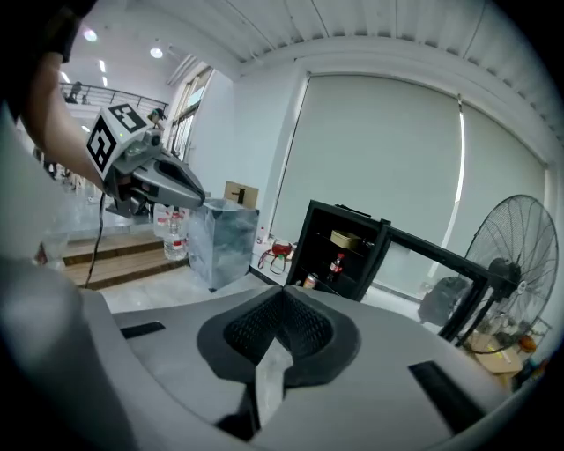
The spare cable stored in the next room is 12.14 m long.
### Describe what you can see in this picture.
You are in a white room with a black shelf holding a few items, a large fan on the right, pale blinds over the windows, and an arm on the left next to a handheld device with black-and-white square markers.

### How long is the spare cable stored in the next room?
The spare cable is 12.14 m long.

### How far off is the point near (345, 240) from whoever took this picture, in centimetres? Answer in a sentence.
From the viewpoint of this photo, the point near (345, 240) is 61.6 centimeters away.

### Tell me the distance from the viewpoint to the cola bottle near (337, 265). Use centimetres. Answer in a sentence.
From the viewpoint of this photo, the cola bottle near (337, 265) is 67.1 centimeters away.

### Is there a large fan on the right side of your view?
Yes, there is a large fan on the right.

